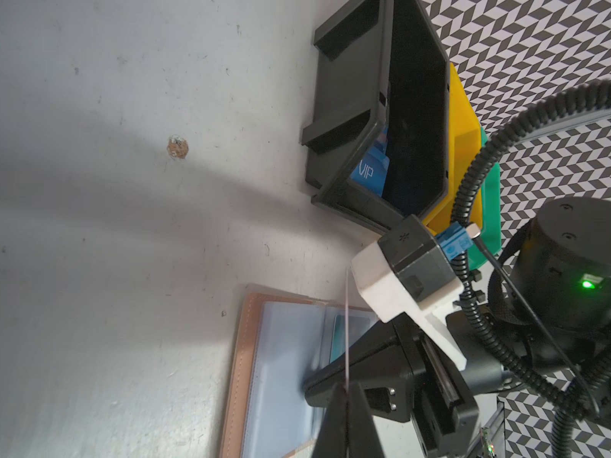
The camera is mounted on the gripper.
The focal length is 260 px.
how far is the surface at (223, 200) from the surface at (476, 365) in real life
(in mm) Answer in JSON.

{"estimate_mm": 195}

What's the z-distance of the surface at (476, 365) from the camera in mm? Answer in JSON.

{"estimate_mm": 155}

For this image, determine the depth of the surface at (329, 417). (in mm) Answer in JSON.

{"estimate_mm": 71}

